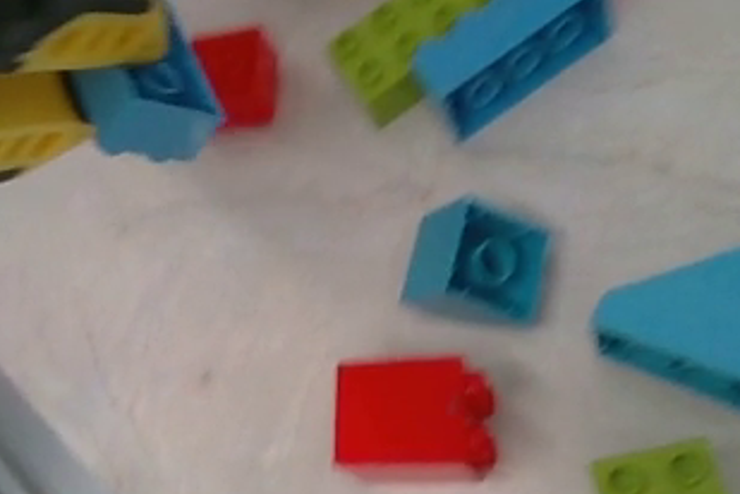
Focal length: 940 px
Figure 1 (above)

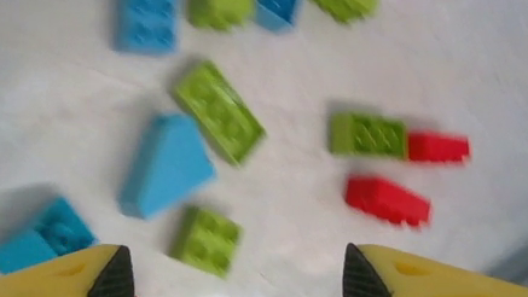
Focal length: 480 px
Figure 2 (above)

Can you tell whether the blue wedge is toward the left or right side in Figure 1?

right

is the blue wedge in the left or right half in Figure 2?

left

